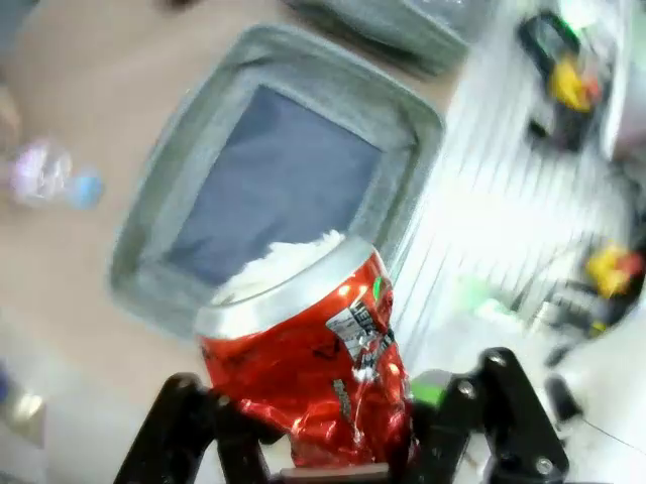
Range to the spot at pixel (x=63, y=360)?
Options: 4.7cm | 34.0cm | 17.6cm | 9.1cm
34.0cm
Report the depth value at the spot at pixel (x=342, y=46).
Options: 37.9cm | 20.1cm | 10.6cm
37.9cm
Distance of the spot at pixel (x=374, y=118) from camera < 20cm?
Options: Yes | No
No
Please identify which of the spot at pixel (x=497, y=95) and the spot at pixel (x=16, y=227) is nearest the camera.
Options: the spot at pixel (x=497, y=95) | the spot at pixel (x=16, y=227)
the spot at pixel (x=16, y=227)
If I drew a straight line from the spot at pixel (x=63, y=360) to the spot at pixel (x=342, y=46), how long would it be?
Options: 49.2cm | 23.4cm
49.2cm
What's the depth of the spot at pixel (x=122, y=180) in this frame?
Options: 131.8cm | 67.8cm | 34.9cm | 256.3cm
34.9cm
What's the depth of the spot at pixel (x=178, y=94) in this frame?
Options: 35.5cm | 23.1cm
35.5cm
